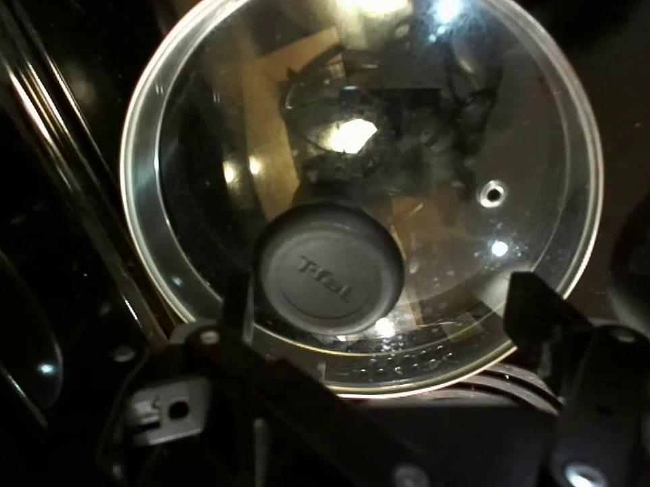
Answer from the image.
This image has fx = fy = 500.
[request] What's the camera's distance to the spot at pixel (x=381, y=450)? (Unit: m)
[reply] 0.074m
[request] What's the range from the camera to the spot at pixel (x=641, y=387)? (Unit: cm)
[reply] 9.6cm
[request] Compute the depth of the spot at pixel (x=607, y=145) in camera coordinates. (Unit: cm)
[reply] 22.5cm
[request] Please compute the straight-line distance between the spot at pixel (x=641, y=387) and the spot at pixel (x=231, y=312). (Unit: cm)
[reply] 9.1cm
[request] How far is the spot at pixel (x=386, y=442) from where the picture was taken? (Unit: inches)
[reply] 3.0in
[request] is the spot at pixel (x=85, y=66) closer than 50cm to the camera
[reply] Yes
